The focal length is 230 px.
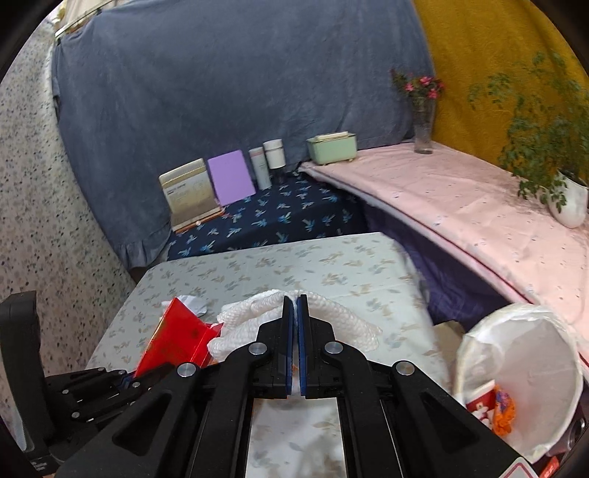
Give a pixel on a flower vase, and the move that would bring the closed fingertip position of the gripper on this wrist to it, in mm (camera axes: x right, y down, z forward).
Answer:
[423,121], offset (604, -631, 706)

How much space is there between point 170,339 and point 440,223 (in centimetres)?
49.4

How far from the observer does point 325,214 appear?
793 millimetres

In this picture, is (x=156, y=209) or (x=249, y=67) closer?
(x=249, y=67)

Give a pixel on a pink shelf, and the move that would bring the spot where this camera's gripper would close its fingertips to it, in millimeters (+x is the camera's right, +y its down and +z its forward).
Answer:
(460, 205), offset (414, -141, 332)

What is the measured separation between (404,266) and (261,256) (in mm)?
305

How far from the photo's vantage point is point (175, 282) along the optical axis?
50.3 centimetres

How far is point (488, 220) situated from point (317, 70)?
896mm

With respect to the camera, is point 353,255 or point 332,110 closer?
point 353,255

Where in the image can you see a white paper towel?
(331, 316)

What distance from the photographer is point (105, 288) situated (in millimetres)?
622

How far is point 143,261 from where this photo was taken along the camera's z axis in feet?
2.853

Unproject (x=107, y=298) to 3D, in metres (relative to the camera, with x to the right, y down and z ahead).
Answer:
(-0.706, 0.191, 0.620)

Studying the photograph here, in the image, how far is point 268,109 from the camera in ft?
2.806

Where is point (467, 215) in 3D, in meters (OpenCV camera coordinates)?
(0.401, -0.073, 0.419)

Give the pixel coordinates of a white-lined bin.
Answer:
(529,367)

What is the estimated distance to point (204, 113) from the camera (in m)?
0.776

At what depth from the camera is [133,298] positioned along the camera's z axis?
0.481 metres

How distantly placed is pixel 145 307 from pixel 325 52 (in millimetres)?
1164

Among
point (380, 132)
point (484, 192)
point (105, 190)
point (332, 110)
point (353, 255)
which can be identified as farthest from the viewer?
point (380, 132)

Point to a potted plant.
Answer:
[567, 199]

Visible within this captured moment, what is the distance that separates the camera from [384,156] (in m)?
0.891
